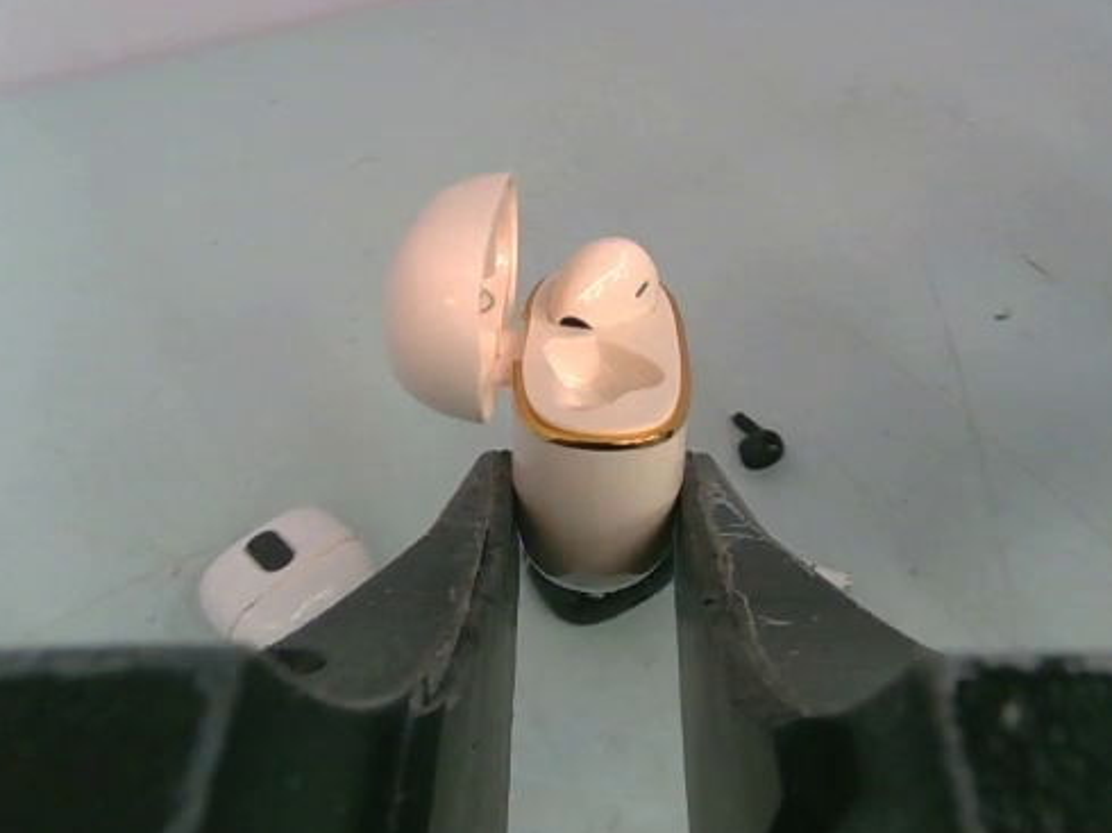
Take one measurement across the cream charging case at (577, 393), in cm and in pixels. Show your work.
Actual span ≈ 4.9 cm
Edges: (434, 197), (668, 518)
Apparent span = √((668 - 434)² + (518 - 197)²) = 397 px
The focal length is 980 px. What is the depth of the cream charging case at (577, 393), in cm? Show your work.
Distance from the camera = focal length × actual span / apparent span = 980 × 4.9 / 397 = 12.1 cm
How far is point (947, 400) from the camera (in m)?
0.42
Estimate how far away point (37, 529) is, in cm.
36.2
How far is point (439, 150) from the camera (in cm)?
55.5
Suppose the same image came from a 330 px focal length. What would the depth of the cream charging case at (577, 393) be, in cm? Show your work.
Distance from the camera = focal length × actual span / apparent span = 330 × 4.9 / 397 = 4.1 cm
